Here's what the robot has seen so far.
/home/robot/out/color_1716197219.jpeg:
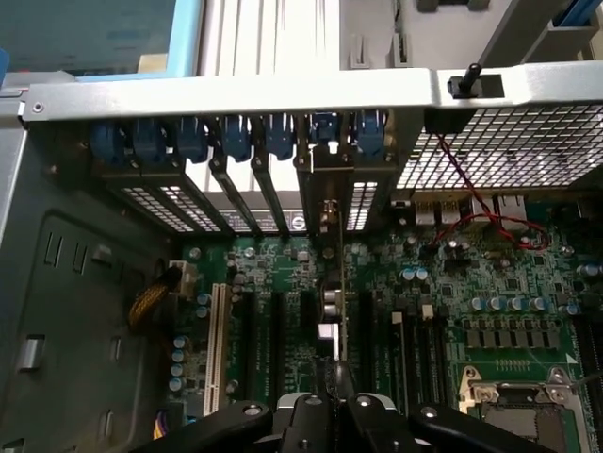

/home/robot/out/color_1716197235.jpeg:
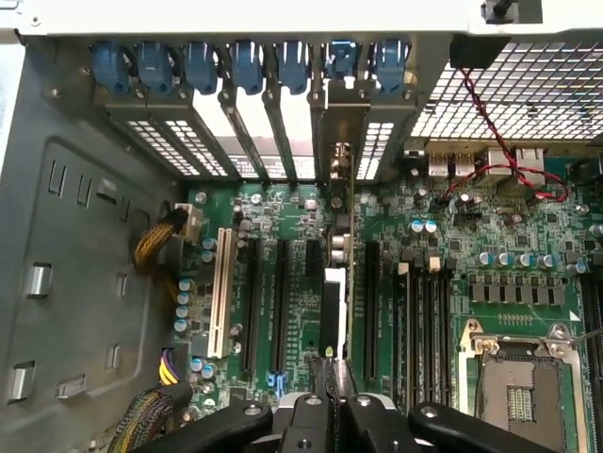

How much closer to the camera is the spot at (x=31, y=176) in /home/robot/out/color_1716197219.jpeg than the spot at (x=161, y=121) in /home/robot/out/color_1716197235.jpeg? 3.6 cm.
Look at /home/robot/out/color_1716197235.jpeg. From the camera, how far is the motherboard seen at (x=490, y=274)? 25.0 cm.
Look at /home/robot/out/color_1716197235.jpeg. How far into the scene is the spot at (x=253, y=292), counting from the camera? 25.5 cm.
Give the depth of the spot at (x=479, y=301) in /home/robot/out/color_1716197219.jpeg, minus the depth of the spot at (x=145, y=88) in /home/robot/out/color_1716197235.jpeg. 7.9 cm.
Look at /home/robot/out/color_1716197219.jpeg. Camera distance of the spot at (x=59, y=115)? 14.2 cm.
